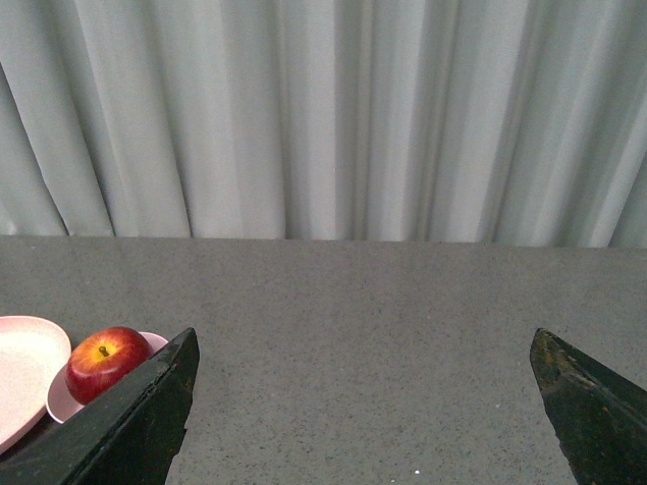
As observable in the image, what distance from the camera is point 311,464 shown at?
0.370 m

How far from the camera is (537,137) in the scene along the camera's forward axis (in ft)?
2.201

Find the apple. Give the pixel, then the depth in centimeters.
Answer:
(108,363), 36.9 centimeters

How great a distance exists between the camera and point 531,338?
51.3 centimetres

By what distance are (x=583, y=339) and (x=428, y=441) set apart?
0.884 ft

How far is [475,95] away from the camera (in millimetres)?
634

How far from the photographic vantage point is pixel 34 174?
69.4 cm

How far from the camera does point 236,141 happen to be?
644 mm

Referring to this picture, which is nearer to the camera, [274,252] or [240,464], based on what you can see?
[240,464]

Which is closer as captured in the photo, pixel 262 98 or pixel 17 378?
pixel 17 378

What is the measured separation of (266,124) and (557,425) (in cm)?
61.7

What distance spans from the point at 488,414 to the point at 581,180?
0.490m

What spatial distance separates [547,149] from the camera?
26.22 inches

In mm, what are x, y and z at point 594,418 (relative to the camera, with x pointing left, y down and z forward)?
(-53, 34, 78)

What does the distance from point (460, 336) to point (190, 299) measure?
0.379 metres

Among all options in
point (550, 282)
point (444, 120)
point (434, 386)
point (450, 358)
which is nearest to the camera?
point (434, 386)

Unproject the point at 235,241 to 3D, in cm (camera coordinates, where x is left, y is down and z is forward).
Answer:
(15.8, -0.1, 73.3)

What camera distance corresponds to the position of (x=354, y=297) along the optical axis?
23.17 inches
